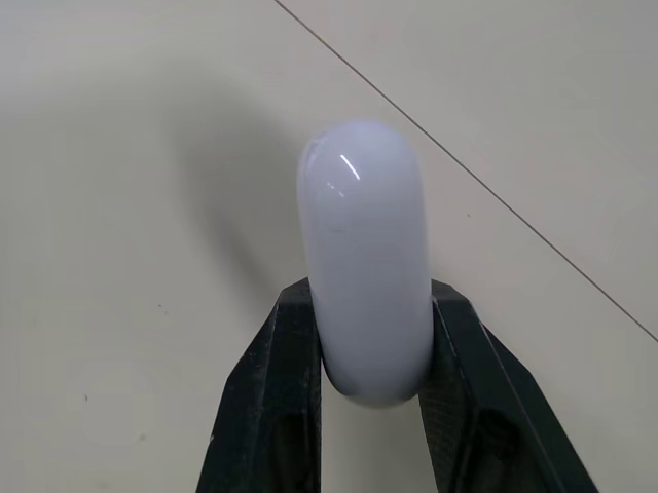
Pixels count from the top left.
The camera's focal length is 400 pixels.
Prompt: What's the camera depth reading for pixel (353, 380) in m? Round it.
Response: 0.07 m.

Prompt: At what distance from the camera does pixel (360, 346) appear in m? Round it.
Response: 0.07 m.

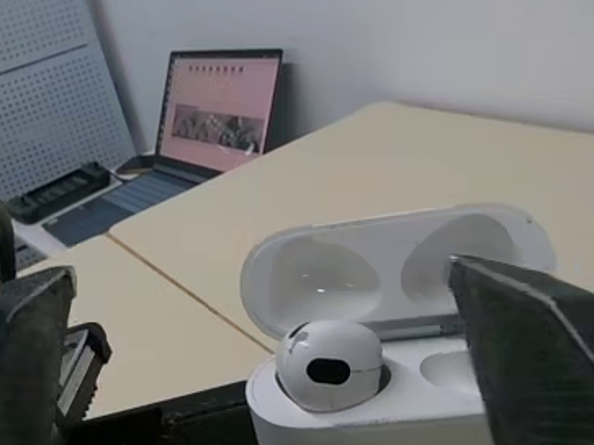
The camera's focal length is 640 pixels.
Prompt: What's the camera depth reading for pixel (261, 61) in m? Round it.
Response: 0.94 m.

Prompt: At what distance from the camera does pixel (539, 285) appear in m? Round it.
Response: 0.08 m.

